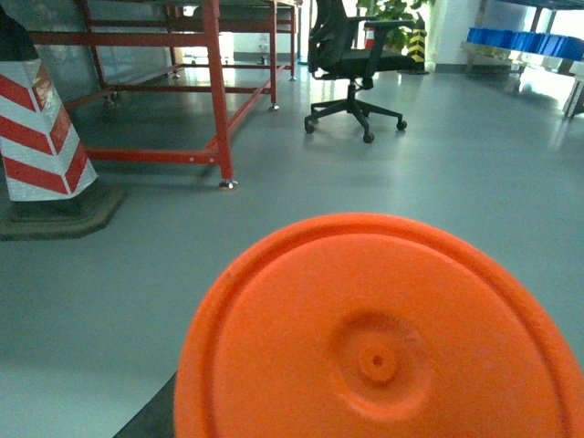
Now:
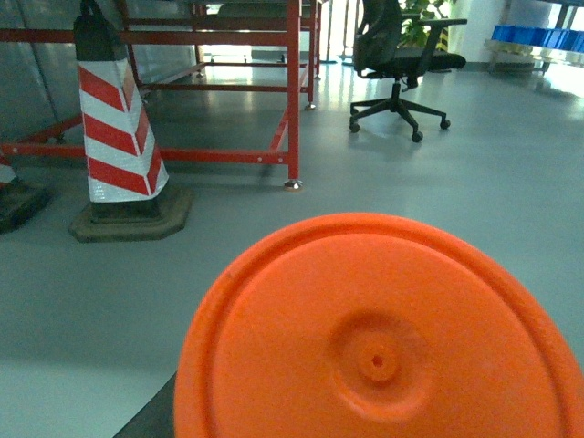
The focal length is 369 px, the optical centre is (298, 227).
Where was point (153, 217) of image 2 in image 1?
[74, 216]
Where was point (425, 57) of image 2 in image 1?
[373, 58]
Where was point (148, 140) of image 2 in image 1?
[68, 139]
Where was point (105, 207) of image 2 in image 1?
[25, 206]
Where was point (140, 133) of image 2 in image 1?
[57, 133]
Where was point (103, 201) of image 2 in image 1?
[23, 200]
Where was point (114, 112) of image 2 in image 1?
[25, 112]
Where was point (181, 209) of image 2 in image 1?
[106, 208]
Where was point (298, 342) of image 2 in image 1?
moved
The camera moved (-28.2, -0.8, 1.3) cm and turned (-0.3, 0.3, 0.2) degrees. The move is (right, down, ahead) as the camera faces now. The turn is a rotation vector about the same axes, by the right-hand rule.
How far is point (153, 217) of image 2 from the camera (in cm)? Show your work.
Match in image 1: (74, 216)
Lens distortion: small
With the camera's turn undone = (74, 216) rotated by (0.3, -0.3, -0.2) degrees = (71, 215)
Parallax in x = 71 - 153 = -82 px
Pixels from centre = 71 - 298 = -227 px
Depth = (focal length × move right - pixels from centre × move ahead) / parallax = (369 × (-28.2) - (-227) × 1.3) / (-82) = (-10405.8 - (-295.1)) / (-82) = -10110.7 / (-82) = 123.3 cm
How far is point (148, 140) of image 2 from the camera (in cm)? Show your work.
Match in image 1: (68, 139)
Lens distortion: small
With the camera's turn undone = (68, 139) rotated by (0.3, -0.3, -0.2) degrees = (65, 137)
Parallax in x = 65 - 148 = -83 px
Pixels from centre = 65 - 298 = -233 px
Depth = (focal length × move right - pixels from centre × move ahead) / parallax = (369 × (-28.2) - (-233) × 1.3) / (-83) = (-10405.8 - (-302.9)) / (-83) = -10102.9 / (-83) = 121.7 cm
